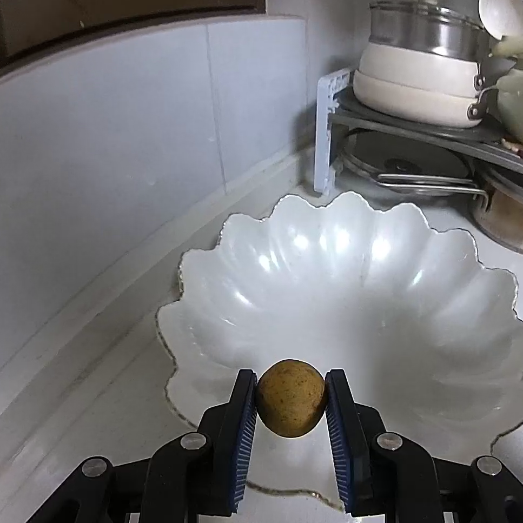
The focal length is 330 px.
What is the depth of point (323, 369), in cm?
25.7
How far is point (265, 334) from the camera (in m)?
0.278
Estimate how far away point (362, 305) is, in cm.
30.2
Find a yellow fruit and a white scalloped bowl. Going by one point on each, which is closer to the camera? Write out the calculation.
Yellow fruit: pixel (289, 401), depth ~ 10.3 cm
White scalloped bowl: pixel (385, 299), depth ~ 30.6 cm
Depths: 10.3 < 30.6
Closer: yellow fruit
